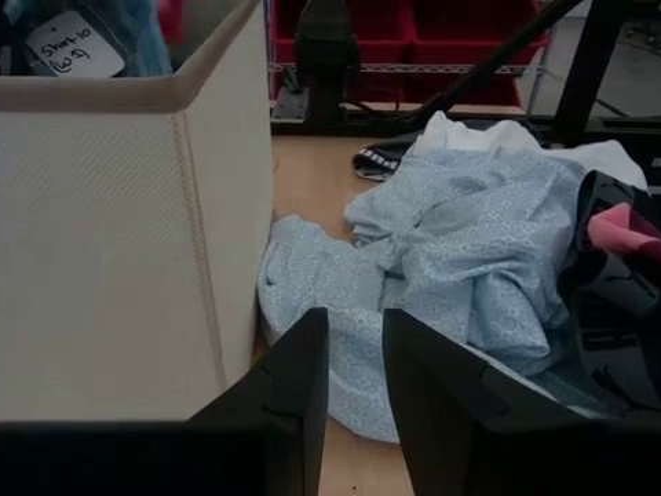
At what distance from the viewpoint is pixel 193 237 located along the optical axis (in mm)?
143

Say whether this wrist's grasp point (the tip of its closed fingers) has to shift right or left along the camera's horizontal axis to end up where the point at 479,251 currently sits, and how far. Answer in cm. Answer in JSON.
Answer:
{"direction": "right", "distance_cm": 8.2}

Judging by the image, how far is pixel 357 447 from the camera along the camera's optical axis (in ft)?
0.831

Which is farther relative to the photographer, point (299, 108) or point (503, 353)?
point (299, 108)

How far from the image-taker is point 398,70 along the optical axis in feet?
6.654

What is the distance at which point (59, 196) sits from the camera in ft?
0.430

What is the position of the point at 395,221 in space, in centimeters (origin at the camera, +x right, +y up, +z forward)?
(5.7, 2.3, 39.1)

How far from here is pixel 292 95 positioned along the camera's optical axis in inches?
29.78

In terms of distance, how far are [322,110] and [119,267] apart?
0.550 m

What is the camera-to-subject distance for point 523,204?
308 millimetres

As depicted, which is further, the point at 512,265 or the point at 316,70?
the point at 316,70

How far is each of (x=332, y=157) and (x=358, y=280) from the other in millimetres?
305

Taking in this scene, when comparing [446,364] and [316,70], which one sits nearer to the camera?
[446,364]

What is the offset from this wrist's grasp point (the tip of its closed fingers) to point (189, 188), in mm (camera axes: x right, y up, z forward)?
(-49, 38, 23)

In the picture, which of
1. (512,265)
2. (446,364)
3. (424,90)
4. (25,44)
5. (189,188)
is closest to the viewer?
(446,364)

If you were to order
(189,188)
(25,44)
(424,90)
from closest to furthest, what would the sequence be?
1. (189,188)
2. (25,44)
3. (424,90)

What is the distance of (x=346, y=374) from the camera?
247 millimetres

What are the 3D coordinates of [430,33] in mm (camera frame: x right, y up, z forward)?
(460, 991, 2078)

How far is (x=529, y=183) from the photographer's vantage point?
1.059 feet

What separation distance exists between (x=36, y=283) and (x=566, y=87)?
2.348 ft

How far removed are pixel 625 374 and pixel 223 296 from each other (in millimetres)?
201

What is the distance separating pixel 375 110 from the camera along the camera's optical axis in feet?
2.301

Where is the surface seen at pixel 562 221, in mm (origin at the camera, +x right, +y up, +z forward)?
(144, 17, 281)

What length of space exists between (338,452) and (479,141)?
0.393m

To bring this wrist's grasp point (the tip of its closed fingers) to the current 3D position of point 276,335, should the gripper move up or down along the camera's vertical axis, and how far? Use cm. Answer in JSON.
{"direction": "down", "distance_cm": 3.4}

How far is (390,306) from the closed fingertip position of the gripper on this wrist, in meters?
0.204

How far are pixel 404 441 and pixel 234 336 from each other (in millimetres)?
138
